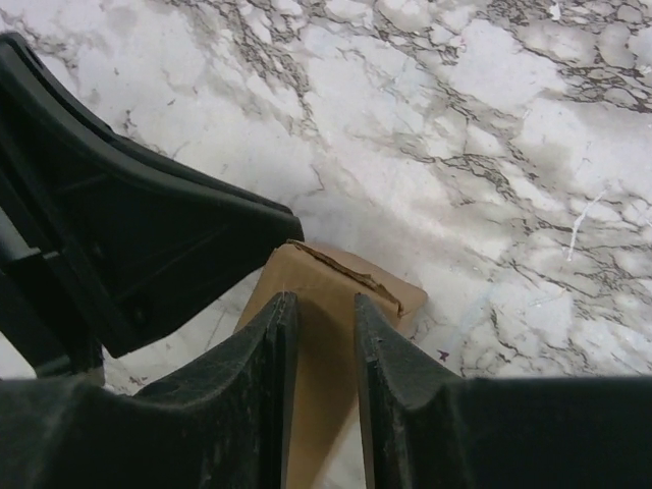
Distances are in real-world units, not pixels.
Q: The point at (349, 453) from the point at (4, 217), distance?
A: about 206 mm
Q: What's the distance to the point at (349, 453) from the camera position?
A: about 248 mm
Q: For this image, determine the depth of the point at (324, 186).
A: about 265 mm
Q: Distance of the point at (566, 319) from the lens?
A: about 219 mm
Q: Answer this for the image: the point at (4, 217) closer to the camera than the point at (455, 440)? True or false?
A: false
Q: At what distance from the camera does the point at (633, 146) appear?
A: about 216 mm
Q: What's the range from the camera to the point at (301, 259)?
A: about 163 mm
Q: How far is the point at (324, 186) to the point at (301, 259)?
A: about 110 mm
